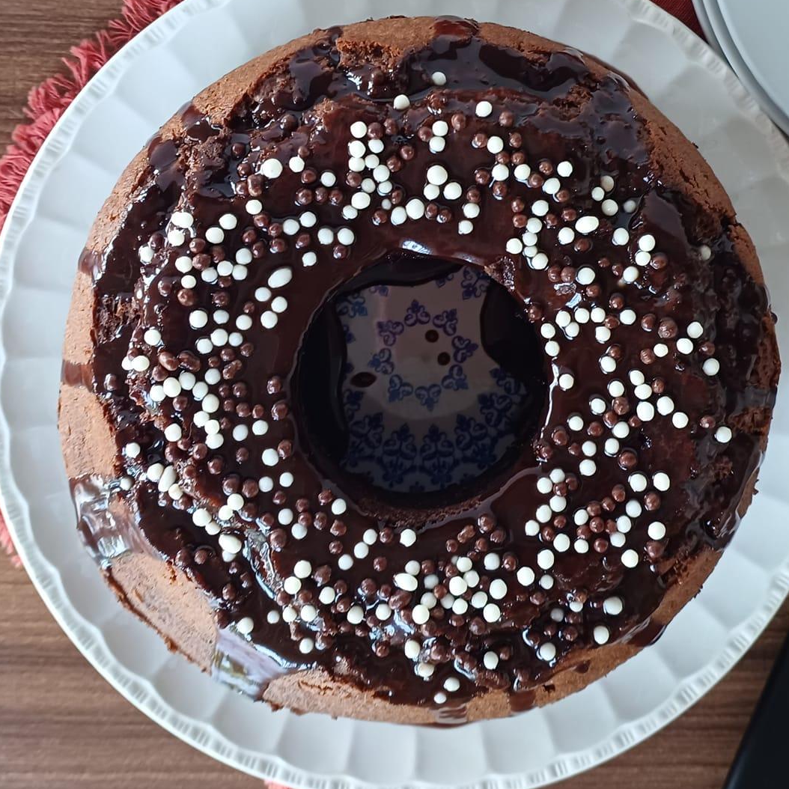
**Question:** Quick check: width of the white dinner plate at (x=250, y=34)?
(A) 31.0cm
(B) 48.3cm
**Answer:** (A) 31.0cm

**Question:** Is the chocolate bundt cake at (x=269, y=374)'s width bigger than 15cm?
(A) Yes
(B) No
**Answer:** (A) Yes

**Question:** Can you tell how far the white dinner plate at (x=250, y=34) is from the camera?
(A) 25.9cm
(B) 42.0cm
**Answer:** (B) 42.0cm

